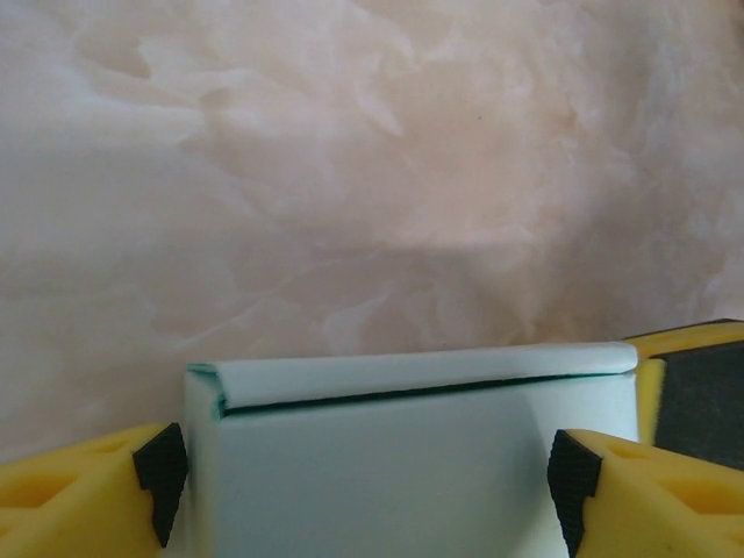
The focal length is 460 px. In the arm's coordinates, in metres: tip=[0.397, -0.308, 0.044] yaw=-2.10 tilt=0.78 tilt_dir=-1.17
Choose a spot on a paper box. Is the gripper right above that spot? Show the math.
Paper box: pixel (407, 465)
Where the gripper would land: (368, 449)
Offset right in the picture ≈ 0.001 m
Offset up in the picture ≈ -0.001 m
Picture right, in the arm's axes = (cos(yaw), sin(yaw)) = (cos(-2.10), sin(-2.10)) = (-0.505, -0.863)
Picture up, in the arm's axes = (-sin(yaw), cos(yaw)) = (0.863, -0.505)
Move = offset right × picture right + offset up × picture up = 0.001 × (-0.505, -0.863) + (-0.001) × (0.863, -0.505) = (-0.001, 0.000) m
Goal = tip + move = (0.397, -0.308) + (-0.001, 0.000) = (0.396, -0.308) m
Length of the move = √((-0.001)² + 0.000²) = 0.001 m
Lined up (within 0.02 m)? 0.001 < 0.02, so yes
